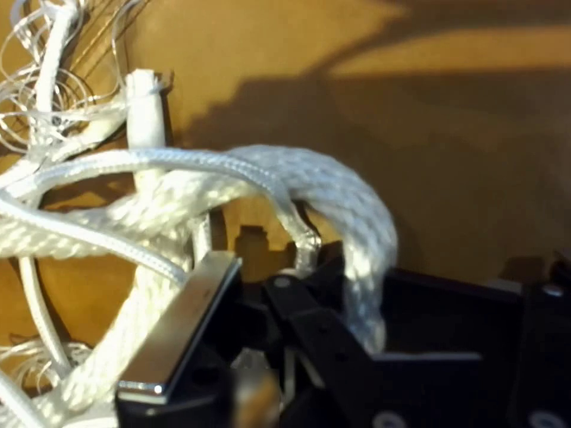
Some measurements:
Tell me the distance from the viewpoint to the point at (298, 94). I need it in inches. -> Roughly 6.5 inches.
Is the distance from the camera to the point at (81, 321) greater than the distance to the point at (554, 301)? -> Yes.
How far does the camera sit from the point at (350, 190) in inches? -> Roughly 5.7 inches.
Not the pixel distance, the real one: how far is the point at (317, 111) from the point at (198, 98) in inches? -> Roughly 1.8 inches.
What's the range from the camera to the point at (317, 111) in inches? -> Roughly 6.5 inches.
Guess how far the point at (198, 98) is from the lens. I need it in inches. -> Roughly 6.7 inches.
